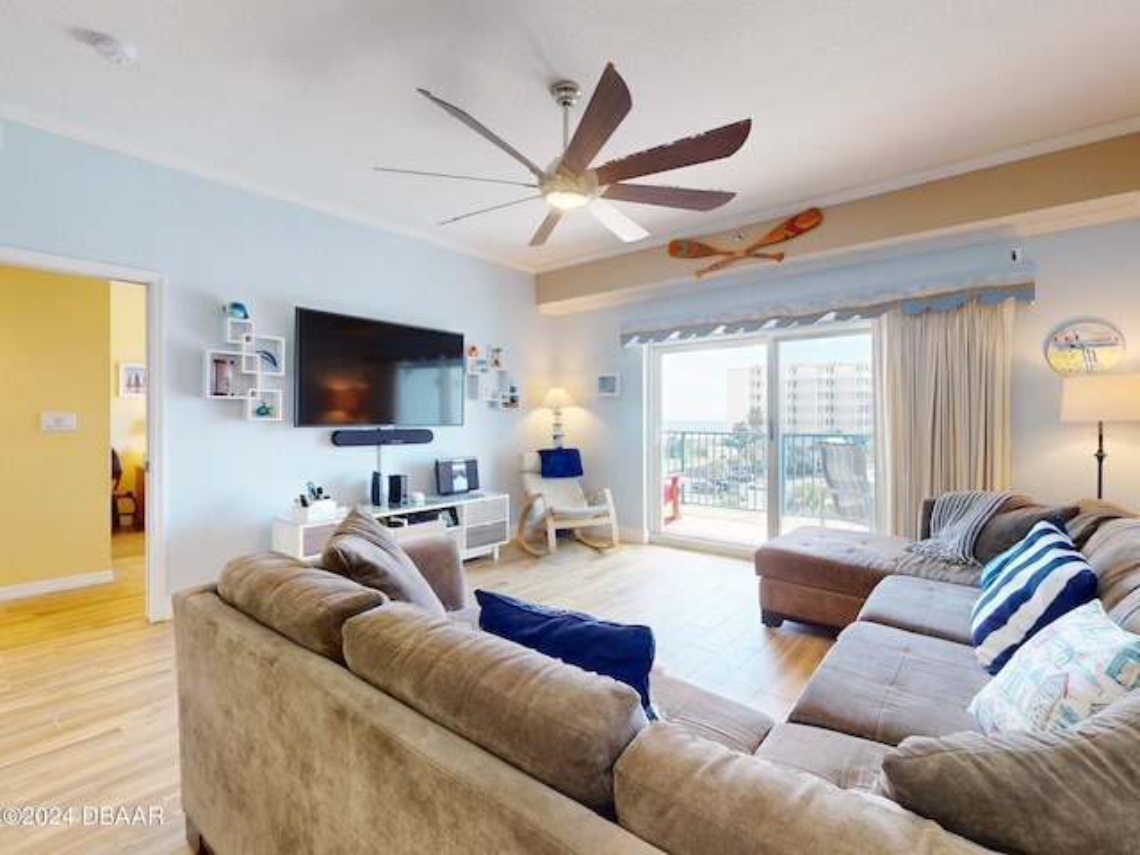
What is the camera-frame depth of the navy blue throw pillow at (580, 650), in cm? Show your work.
Edges: (474, 591), (650, 687)
Actual span across the view ≈ 40.3 cm
Span in the image = √((650 - 474)² + (687 - 591)²) = 200 px
Focal length ≈ 550 px
Depth = focal length · actual span / span in the image = 550 · 40.3 / 200 = 110.8 cm
